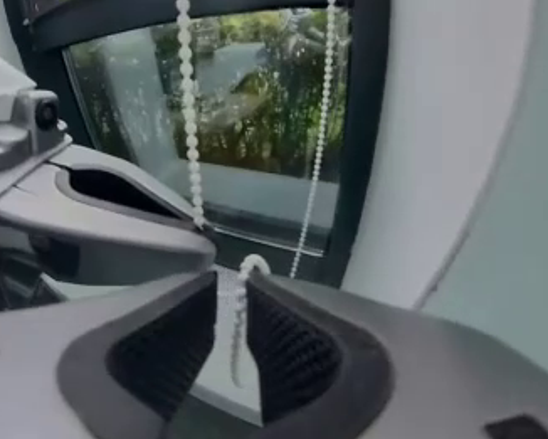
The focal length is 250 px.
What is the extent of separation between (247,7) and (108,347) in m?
0.353

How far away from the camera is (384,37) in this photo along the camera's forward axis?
198 millimetres

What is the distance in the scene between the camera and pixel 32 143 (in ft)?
0.305

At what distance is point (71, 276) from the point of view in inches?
4.03

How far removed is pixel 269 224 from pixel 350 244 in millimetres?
345

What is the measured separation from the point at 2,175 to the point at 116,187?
0.065 metres

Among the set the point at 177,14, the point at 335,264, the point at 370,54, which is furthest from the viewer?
the point at 335,264

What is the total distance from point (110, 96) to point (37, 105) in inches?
29.07

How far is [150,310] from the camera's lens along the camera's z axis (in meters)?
0.075

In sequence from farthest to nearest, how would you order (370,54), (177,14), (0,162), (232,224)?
(232,224) > (177,14) > (370,54) > (0,162)

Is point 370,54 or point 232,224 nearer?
point 370,54

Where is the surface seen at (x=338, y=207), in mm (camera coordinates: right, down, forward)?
(93, -15, 371)

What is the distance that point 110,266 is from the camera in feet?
0.338

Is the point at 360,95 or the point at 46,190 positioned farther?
the point at 360,95

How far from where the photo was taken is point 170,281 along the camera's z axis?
101mm

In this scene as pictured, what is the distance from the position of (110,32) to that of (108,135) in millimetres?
465

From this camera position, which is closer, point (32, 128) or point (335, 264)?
point (32, 128)

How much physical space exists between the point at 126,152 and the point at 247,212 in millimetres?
485

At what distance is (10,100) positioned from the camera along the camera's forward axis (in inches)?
3.03

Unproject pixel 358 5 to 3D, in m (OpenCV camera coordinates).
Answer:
(0.090, -0.193, 0.183)

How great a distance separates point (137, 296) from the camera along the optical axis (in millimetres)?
81

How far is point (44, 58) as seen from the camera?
399 mm

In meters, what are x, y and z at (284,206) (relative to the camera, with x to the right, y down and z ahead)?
(0.031, -0.037, 0.730)
